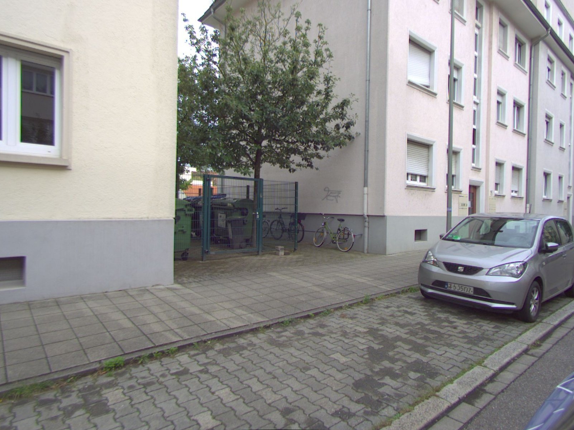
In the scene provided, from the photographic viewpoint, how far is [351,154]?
11169mm

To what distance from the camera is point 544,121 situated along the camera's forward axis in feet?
61.5

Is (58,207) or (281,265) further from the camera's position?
(281,265)

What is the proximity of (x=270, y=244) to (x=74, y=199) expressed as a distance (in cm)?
673

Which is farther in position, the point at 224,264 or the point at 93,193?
the point at 224,264

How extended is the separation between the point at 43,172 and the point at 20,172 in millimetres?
251

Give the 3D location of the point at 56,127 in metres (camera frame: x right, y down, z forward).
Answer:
(-3.27, -1.19, 5.01)

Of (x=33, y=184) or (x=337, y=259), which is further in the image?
(x=337, y=259)

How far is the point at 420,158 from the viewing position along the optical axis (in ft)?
38.8

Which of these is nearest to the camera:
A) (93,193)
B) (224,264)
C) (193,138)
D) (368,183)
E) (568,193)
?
(93,193)

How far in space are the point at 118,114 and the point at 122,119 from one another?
0.10 meters

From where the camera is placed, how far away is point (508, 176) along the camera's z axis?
16532mm

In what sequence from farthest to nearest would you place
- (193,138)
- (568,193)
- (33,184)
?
(568,193) > (193,138) > (33,184)

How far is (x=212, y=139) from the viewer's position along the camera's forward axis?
30.2 ft

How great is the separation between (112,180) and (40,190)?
0.92 m

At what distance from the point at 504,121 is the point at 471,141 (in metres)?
3.08

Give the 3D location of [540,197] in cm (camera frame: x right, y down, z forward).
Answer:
(1308, -84, 1857)

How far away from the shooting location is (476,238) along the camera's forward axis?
234 inches

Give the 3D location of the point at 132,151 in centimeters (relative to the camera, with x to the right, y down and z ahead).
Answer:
(-240, -95, 550)

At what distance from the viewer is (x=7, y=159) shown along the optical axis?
4.44 m

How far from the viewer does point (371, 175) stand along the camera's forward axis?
34.8 ft

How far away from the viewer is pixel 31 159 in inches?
181

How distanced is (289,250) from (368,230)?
2640mm
